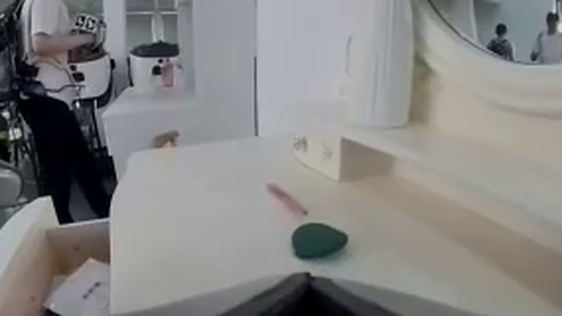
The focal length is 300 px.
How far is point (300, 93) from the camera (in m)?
0.832
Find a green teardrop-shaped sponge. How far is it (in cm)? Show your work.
Location: (312, 239)
Edges: (292, 241), (346, 241)
Apparent size = 346 - 292 = 54 px
Real size: about 5.2 cm
Distance from the camera = focal length * real size / apparent size = 300 * 5.2 / 54 = 28.9 cm
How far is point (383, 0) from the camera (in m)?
0.356
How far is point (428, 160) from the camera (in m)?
0.283
